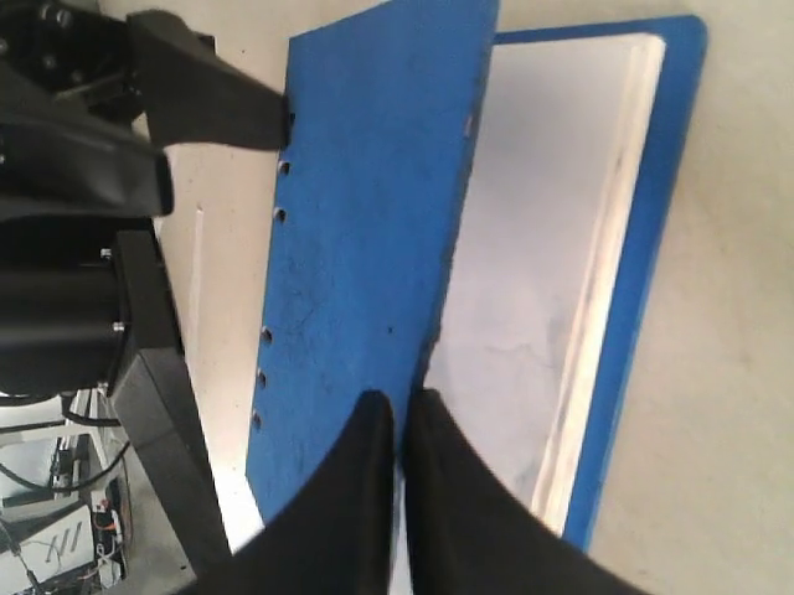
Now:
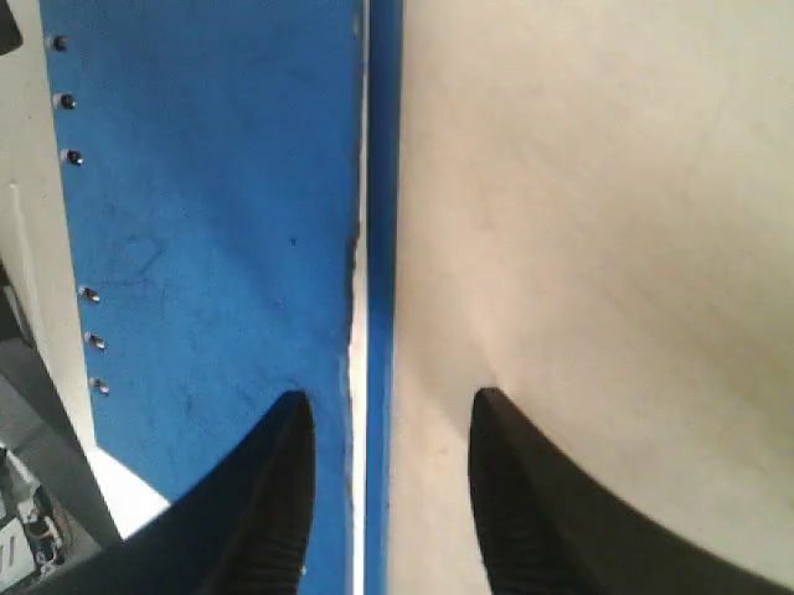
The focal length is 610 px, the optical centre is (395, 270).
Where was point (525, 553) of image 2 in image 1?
on the gripper
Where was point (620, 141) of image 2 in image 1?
out of view
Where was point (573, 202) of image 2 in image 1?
out of view
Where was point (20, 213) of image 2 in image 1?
[200, 238]
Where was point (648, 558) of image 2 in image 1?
on the gripper
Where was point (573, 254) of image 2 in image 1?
out of view
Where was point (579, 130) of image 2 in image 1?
out of view
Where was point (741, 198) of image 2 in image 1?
out of view
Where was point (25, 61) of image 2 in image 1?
hidden
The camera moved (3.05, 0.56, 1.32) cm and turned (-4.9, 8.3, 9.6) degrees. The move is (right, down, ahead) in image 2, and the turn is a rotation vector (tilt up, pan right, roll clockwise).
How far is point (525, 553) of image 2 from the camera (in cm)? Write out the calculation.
In image 1: it moves with the camera, so can't triangulate
Estimated depth: about 8.2 cm
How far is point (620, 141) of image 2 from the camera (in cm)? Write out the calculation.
In image 1: out of view, so can't triangulate
Estimated depth: about 9.4 cm
